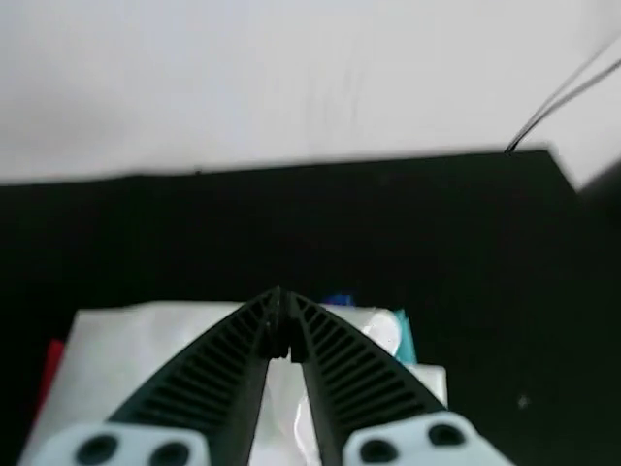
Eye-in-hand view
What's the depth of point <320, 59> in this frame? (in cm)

31.8 cm.

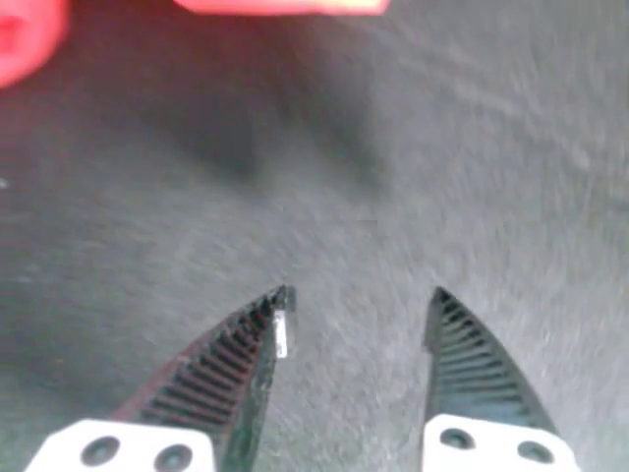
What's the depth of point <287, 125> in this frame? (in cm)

15.6 cm.

